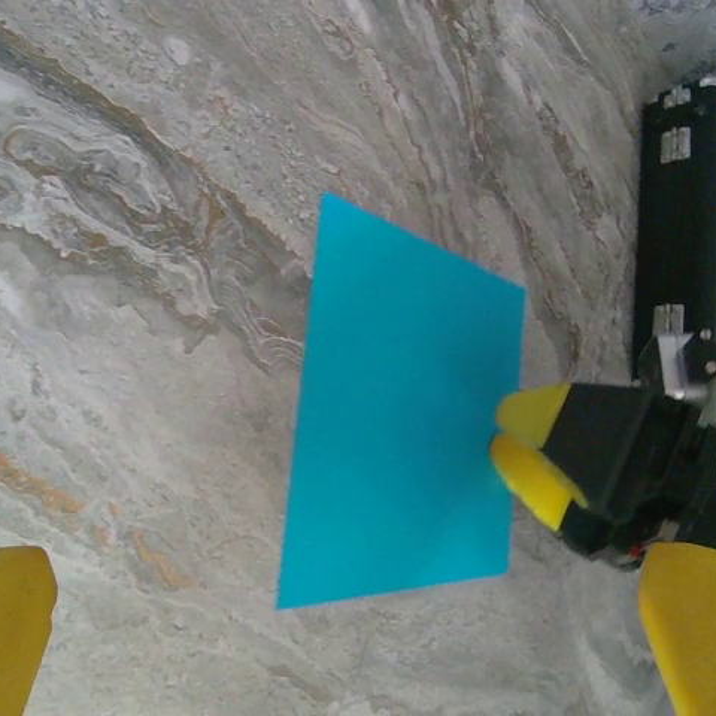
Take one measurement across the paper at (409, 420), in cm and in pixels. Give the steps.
True size ≈ 18.8 cm
Edges: (391, 591), (428, 244)
Size in the image = √((428 - 391)² + (591 - 244)²) = 349 px
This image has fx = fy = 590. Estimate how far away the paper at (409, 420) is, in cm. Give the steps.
Depth = focal length × true size / size in the image = 590 × 18.8 / 349 = 31.8 cm
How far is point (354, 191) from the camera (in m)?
0.290
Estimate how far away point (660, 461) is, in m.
0.260
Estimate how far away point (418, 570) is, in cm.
31.7
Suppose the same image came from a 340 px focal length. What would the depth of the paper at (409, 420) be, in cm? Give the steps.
Depth = focal length × true size / size in the image = 340 × 18.8 / 349 = 18.3 cm
